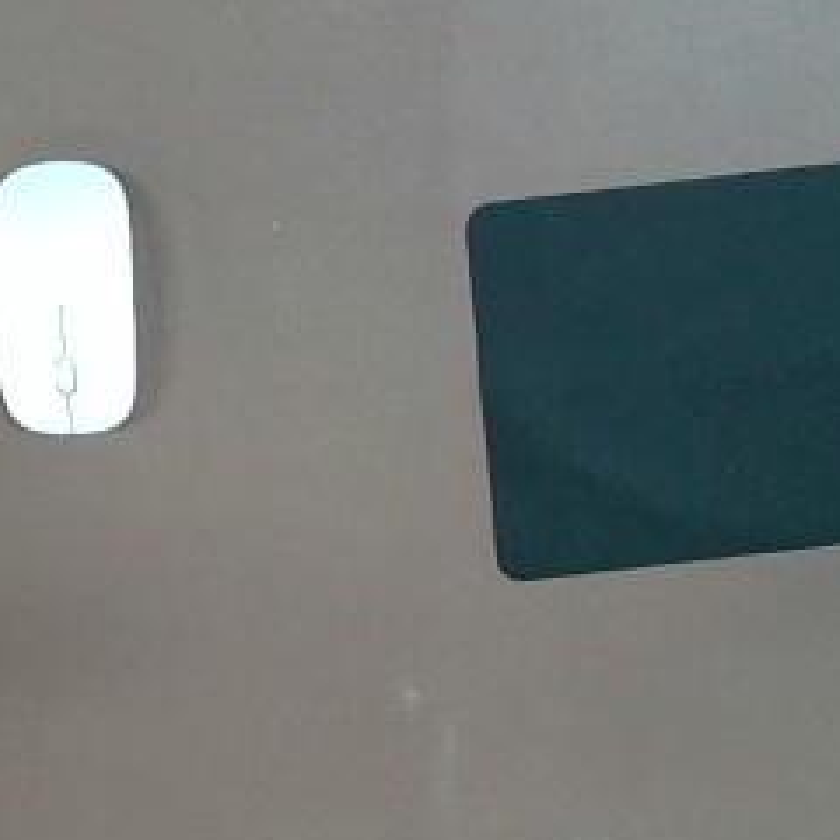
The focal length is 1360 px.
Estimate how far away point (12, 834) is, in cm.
60.6
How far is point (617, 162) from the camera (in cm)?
55.8
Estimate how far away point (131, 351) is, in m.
0.57
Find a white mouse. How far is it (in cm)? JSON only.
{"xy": [64, 323], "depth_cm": 56.4}
